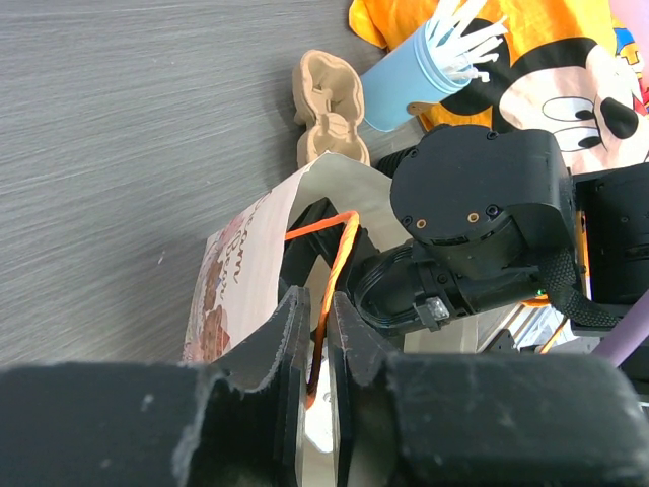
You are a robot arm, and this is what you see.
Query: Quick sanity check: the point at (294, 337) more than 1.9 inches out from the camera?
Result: yes
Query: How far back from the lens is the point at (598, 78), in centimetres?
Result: 56.7 centimetres
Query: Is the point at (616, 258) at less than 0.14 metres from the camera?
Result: no
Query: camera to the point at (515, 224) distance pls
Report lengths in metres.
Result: 0.166 metres
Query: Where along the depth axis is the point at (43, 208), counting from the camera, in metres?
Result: 0.380 metres
